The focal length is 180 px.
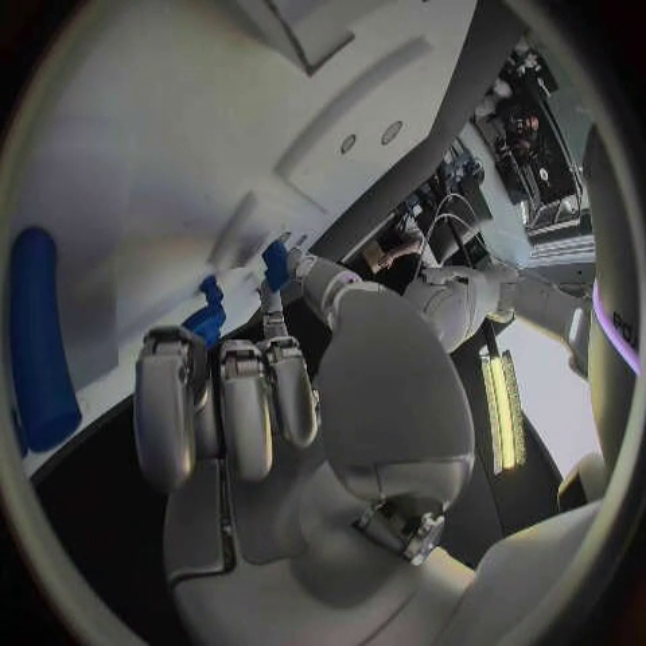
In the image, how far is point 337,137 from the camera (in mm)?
83

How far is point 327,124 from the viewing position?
0.238 feet

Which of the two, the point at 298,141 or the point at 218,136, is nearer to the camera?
the point at 218,136

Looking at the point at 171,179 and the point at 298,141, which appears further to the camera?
the point at 298,141

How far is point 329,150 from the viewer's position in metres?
0.088

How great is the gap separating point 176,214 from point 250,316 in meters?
0.262

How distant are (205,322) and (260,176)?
0.115 m

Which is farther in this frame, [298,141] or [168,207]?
[298,141]

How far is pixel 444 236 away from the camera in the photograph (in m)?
1.029

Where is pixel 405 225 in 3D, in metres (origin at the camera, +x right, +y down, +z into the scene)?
(0.707, -0.625, 1.282)

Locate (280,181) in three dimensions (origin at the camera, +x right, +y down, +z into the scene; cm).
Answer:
(-2.2, -6.7, 9.4)

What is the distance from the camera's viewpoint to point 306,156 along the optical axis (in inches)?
3.23

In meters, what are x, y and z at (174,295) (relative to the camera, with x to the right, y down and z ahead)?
(-0.096, -0.015, 0.099)

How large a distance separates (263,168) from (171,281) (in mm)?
75

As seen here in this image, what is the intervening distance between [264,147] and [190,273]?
3.02 inches

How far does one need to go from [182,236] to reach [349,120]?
10.0 cm

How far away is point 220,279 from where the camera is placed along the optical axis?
133 millimetres

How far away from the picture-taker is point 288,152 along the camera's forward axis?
0.079m

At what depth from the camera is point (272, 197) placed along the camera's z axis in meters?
0.101

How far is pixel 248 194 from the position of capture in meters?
0.085

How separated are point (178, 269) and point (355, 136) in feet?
0.415
